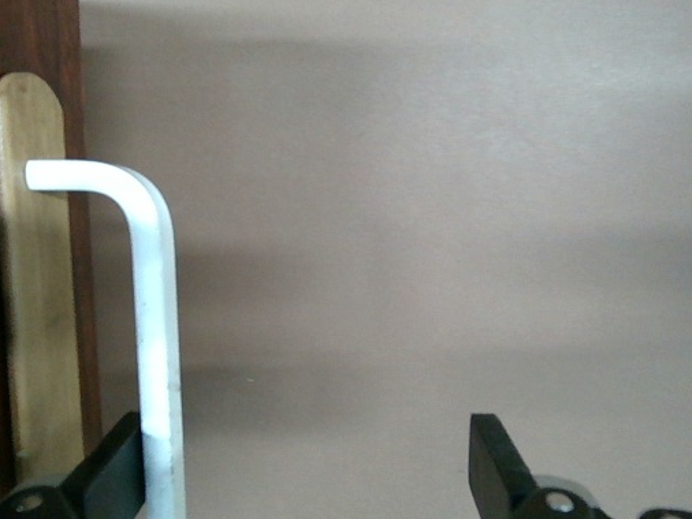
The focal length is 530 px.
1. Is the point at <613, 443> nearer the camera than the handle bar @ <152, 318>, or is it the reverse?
That's the handle bar @ <152, 318>.
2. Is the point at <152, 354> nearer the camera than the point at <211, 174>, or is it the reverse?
That's the point at <152, 354>.
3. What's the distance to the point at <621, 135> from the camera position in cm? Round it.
Estimated at 27cm.
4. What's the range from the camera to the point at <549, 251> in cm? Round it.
About 28cm.
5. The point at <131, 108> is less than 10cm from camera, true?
no
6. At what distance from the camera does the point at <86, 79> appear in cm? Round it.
Around 27cm.
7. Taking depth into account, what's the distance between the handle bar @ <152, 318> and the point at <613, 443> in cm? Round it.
The distance is about 27cm.
